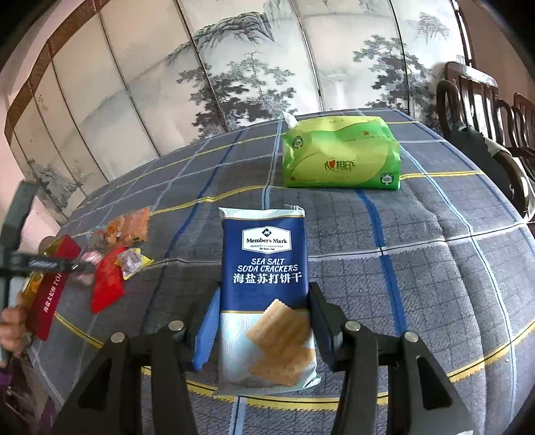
Would the blue soda cracker pack at (x=266, y=348) need a longer hook than the green tissue pack at (x=329, y=151) to pull it in to the camera? No.
When painting this scene from back to front, would the blue soda cracker pack at (x=266, y=348) be painted before the green tissue pack at (x=329, y=151)? No.
